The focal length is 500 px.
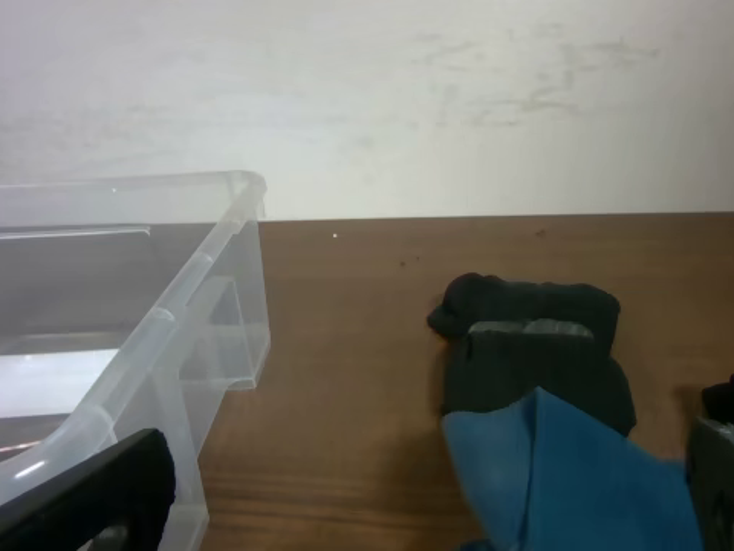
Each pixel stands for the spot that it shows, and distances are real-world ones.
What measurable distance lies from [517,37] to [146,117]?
16.97 inches

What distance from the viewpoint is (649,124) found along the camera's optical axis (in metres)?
0.53

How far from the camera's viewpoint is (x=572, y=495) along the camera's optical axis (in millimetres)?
192

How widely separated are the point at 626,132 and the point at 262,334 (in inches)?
17.75

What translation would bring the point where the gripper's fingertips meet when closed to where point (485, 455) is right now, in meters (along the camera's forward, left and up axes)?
(0.115, -0.044, -0.043)

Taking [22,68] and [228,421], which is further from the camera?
[22,68]

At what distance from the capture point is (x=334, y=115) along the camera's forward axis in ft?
1.87

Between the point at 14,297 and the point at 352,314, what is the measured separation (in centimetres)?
29.1

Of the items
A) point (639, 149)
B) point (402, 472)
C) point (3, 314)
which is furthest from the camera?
point (639, 149)

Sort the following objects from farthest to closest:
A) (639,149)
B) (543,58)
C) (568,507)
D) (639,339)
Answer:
(639,149) > (543,58) > (639,339) > (568,507)

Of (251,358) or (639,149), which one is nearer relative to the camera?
(251,358)

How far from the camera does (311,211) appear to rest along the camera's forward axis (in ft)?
2.10

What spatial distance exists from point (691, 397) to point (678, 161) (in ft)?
1.11

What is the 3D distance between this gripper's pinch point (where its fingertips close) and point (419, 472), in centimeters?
21.9

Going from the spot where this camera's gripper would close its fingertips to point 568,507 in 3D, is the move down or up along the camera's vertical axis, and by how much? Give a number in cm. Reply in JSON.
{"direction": "down", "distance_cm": 5.6}

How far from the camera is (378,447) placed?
315 millimetres

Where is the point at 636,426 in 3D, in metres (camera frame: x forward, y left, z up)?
(0.307, -0.175, -0.098)

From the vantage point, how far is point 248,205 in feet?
1.15

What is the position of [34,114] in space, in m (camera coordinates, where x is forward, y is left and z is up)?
(0.617, 0.393, 0.192)

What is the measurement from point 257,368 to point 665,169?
503 mm

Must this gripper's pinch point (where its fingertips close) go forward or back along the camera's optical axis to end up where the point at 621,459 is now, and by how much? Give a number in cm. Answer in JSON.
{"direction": "forward", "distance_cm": 10.6}

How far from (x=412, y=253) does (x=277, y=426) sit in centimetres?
26.4

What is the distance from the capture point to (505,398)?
0.29 metres

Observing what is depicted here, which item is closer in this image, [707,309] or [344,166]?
[707,309]

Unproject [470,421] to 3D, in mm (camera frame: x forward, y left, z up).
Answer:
(225, -48, -67)

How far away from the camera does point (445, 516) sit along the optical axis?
269mm

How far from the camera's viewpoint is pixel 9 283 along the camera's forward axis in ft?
1.46
